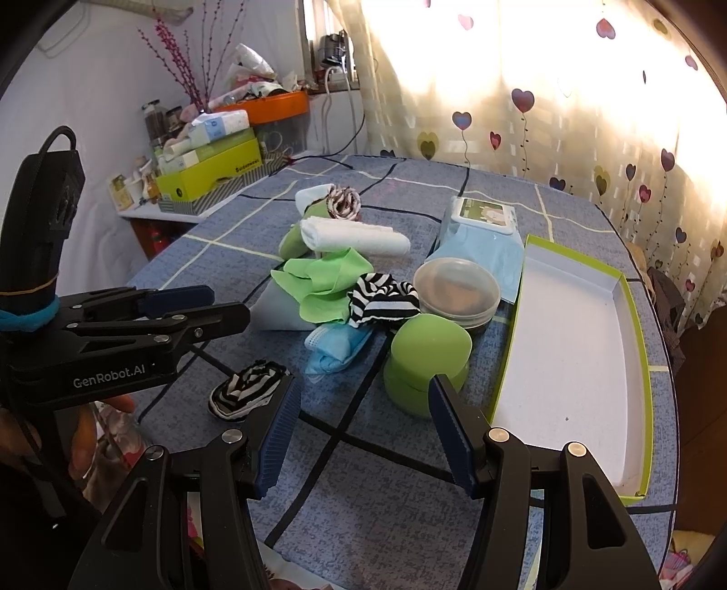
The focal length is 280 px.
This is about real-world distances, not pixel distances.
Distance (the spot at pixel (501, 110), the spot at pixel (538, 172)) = 18.3 centimeters
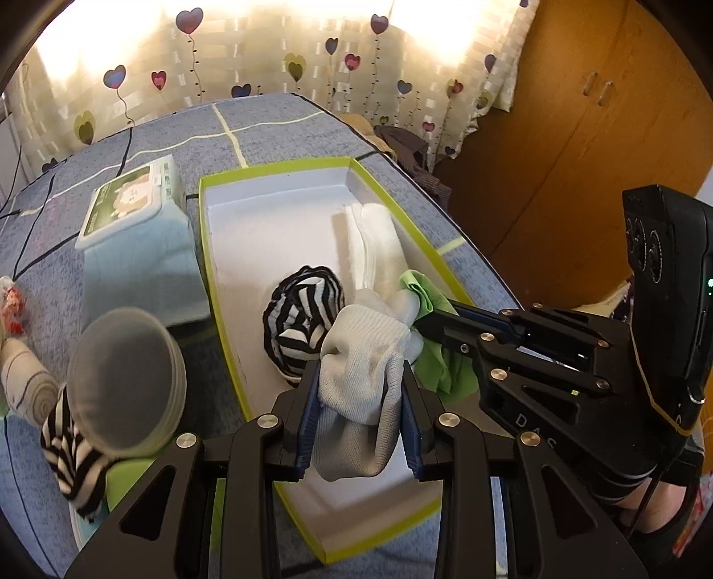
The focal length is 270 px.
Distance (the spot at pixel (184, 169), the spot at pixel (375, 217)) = 23.3 centimeters
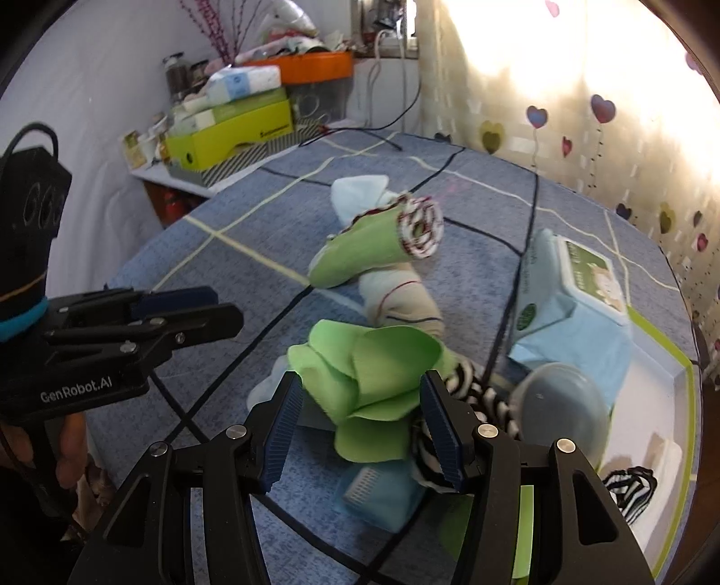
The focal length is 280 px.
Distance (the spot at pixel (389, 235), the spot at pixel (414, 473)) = 13.0 centimeters
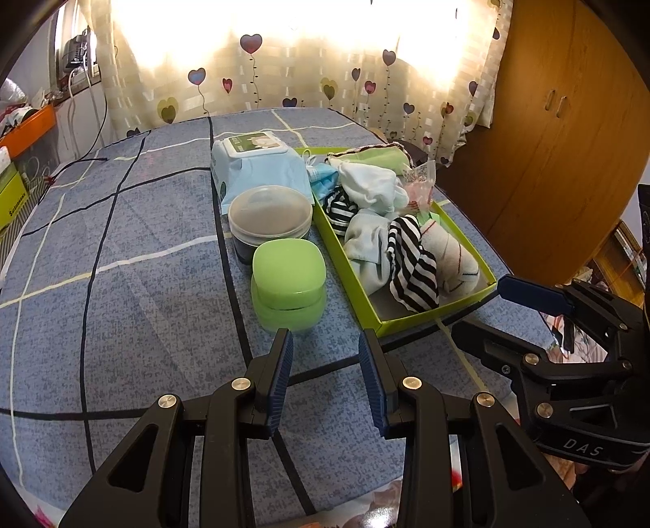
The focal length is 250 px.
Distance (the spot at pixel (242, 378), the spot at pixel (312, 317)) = 9.6 centimeters
